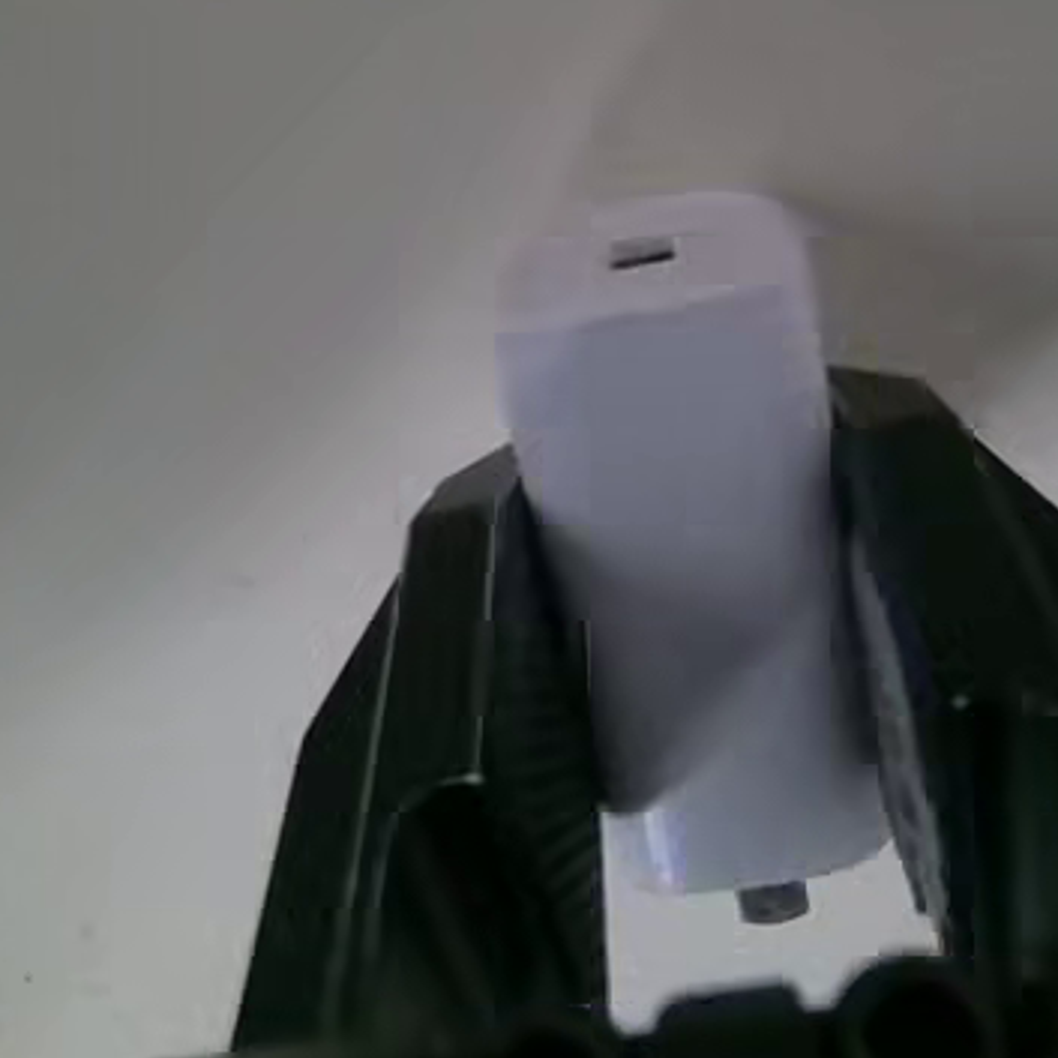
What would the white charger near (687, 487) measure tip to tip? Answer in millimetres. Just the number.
51
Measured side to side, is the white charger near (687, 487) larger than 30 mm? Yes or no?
no
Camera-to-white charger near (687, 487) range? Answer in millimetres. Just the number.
78
